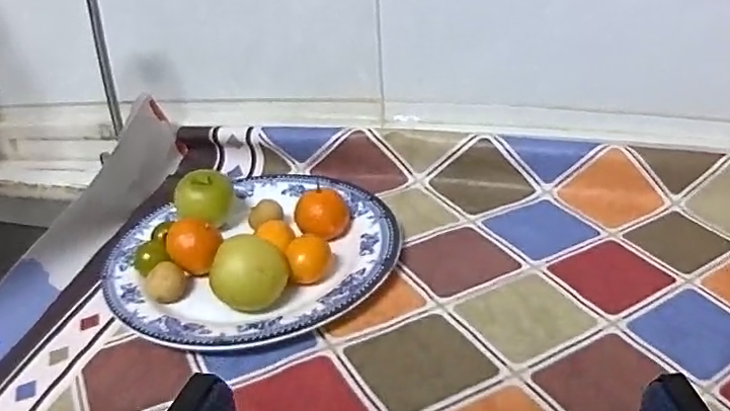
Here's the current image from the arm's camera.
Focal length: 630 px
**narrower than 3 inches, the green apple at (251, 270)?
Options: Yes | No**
Yes

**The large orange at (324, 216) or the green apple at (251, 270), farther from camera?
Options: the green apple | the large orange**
the large orange

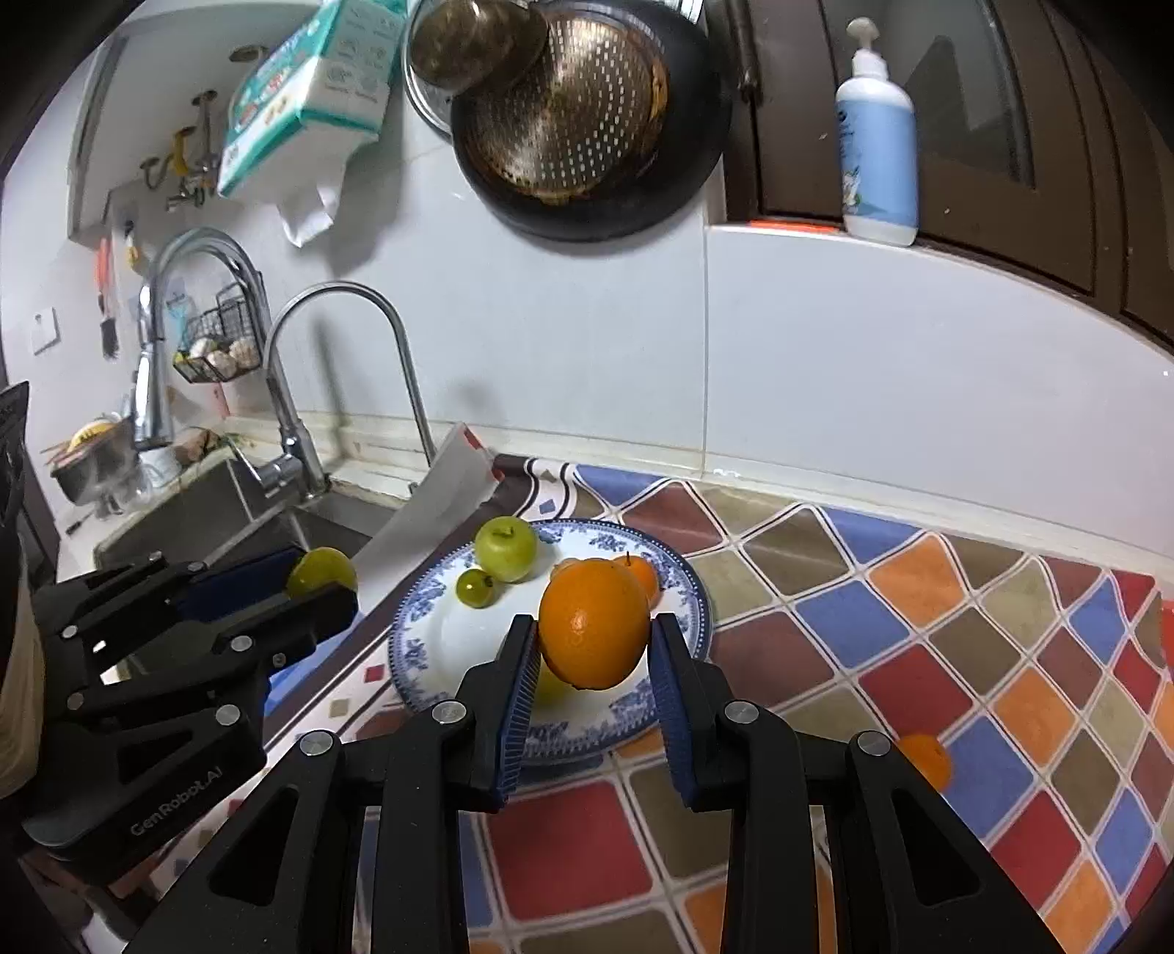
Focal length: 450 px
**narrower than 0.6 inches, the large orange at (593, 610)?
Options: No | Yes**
No

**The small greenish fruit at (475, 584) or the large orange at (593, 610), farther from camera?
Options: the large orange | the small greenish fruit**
the small greenish fruit

